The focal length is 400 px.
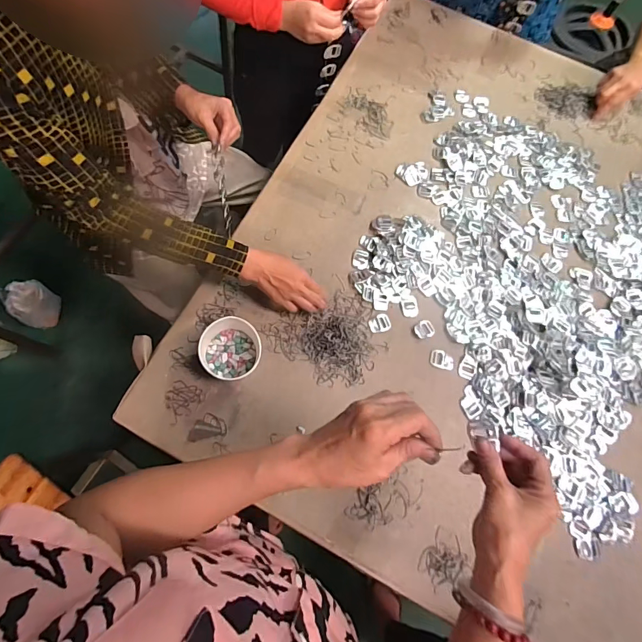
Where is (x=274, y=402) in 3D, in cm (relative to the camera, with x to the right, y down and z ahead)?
(-7.9, 12.7, 66.3)

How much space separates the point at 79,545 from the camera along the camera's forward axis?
9.97 inches

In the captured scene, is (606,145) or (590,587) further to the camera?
(606,145)

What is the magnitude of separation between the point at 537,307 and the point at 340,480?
0.577 m

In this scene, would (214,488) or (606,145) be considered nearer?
(214,488)

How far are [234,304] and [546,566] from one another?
620mm

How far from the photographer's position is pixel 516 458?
0.470 metres

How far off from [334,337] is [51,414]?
1.247 m

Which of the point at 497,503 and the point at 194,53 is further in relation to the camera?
the point at 194,53

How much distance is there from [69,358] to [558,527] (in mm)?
1457

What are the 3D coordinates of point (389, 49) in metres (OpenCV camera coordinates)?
(0.160, -0.647, 0.894)

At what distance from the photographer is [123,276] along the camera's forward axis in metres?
0.867

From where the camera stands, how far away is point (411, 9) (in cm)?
95.1

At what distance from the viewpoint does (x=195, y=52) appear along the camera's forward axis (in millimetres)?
1366

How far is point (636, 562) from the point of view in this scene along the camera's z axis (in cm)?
69.5

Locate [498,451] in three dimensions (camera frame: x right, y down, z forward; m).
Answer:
(0.187, 0.135, 0.469)

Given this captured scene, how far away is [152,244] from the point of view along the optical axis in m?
0.575

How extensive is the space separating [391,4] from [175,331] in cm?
98.2

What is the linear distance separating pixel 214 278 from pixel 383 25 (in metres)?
0.787

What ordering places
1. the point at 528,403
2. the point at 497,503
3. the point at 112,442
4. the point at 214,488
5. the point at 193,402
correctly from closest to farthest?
the point at 214,488
the point at 497,503
the point at 193,402
the point at 528,403
the point at 112,442

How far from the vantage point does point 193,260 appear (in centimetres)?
59.6

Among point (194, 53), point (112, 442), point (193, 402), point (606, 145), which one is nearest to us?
point (193, 402)

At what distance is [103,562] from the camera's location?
25.7cm
